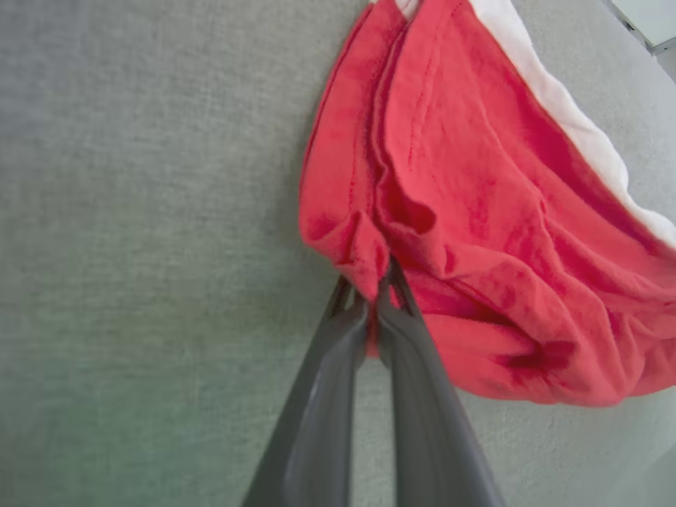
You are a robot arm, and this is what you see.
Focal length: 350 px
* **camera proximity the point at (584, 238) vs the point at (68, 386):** The point at (68, 386)
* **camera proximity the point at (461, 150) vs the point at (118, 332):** The point at (118, 332)
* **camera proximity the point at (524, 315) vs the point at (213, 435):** The point at (213, 435)
